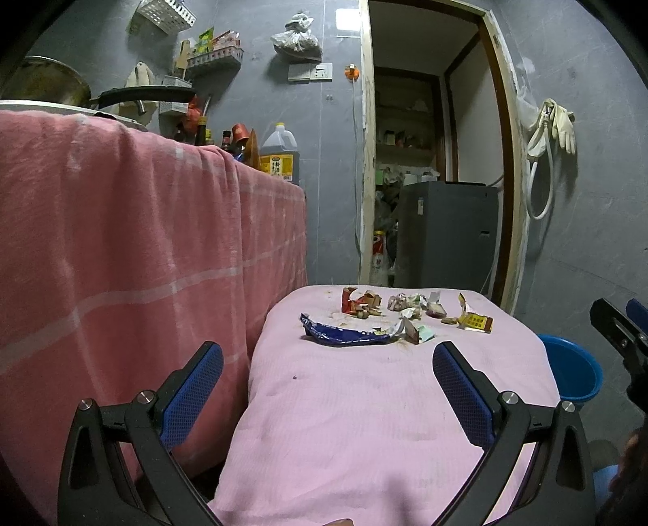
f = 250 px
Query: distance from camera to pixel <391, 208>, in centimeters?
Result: 181.5
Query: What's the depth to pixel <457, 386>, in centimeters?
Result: 8.1
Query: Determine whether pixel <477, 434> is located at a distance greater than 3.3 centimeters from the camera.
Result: Yes
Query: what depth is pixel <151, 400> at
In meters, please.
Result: 0.060
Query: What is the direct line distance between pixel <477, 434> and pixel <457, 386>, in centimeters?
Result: 2.4
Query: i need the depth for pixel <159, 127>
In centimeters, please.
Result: 65.4
